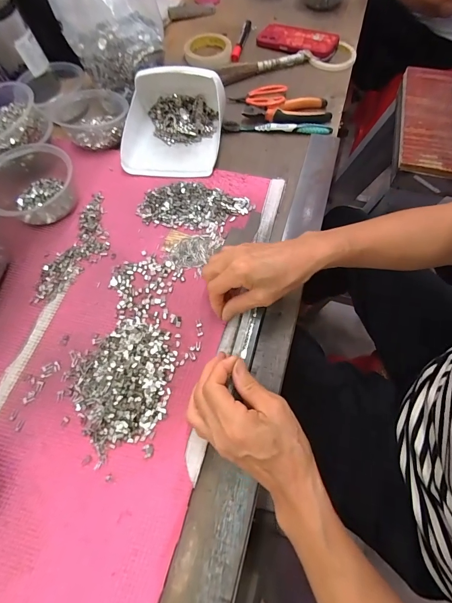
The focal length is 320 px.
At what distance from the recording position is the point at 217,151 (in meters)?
0.481

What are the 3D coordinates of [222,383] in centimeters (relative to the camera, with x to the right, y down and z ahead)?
(0.0, 6.7, 31.8)

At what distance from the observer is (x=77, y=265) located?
1.444 ft

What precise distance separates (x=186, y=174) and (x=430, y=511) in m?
0.523

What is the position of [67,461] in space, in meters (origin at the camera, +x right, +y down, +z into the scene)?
(-0.151, 0.145, 0.370)

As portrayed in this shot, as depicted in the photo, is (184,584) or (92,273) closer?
(184,584)

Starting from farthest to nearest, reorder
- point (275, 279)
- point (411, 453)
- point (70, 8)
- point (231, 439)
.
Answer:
point (70, 8), point (411, 453), point (275, 279), point (231, 439)

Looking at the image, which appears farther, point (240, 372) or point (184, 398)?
point (184, 398)

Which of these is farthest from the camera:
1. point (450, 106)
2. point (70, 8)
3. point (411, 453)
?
point (450, 106)

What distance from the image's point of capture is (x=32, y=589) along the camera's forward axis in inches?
13.45

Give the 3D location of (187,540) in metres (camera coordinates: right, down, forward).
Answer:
(-0.030, 0.206, 0.346)

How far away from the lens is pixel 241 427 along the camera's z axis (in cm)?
29.2

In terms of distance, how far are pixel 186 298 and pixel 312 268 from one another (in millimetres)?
162

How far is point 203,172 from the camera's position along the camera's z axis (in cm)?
47.0

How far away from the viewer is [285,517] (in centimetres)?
30.1

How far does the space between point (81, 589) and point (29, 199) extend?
1.451 ft

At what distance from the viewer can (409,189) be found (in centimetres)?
54.7

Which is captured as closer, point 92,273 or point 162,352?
point 162,352

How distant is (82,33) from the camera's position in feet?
1.608

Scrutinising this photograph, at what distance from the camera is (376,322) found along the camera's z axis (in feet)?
2.607

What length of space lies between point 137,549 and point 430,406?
1.112 feet

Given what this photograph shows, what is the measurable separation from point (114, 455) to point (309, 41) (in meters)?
0.761

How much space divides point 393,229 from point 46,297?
0.429 metres
